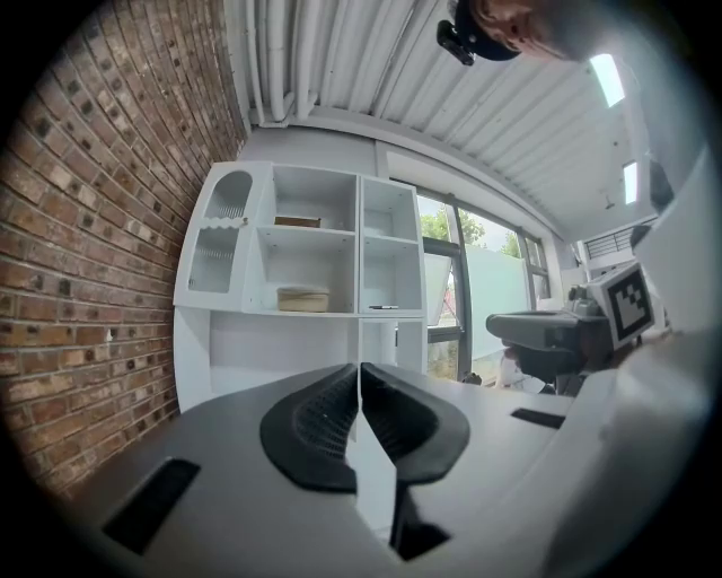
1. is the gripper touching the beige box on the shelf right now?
no, the beige box is still out past the tips of the black fingers.
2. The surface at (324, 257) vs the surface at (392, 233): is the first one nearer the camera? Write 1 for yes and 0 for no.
1
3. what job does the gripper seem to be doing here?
it's not clear from this one photo, though the gripper is facing a white cabinet with a few things on its shelves.
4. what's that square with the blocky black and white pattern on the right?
it looks like a printed fiducial marker, the kind cameras use for tracking.
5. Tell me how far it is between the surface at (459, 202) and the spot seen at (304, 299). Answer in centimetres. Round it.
216cm.
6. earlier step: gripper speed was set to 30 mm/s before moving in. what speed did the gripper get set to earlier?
it was set to 30 mm/s.
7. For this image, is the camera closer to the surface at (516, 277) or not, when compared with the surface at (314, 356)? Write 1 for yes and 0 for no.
0
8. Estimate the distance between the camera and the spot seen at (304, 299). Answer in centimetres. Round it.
63cm.
